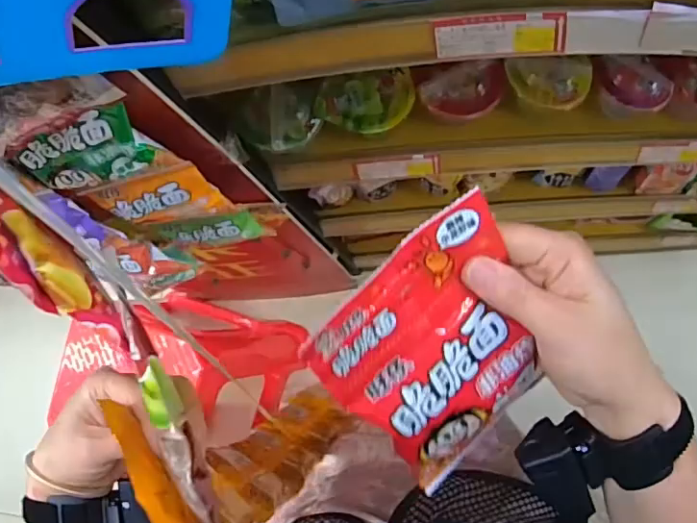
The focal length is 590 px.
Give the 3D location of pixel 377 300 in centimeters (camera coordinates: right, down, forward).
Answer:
(1.3, 1.7, 26.4)

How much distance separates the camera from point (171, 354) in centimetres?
95.9

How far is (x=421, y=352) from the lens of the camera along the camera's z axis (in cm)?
28.5

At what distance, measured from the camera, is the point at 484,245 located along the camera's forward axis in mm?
278

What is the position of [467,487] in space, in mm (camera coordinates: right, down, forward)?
(96, 170, 425)

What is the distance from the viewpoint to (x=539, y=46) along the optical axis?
1.255ft

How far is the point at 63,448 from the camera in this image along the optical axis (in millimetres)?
329

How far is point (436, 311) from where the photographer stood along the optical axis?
0.28 metres

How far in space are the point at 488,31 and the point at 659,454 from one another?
11.07 inches

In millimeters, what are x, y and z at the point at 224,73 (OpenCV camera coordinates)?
(-85, -136, 402)

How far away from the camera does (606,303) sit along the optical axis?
0.27 meters

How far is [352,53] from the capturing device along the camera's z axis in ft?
1.27

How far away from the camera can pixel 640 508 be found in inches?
11.29
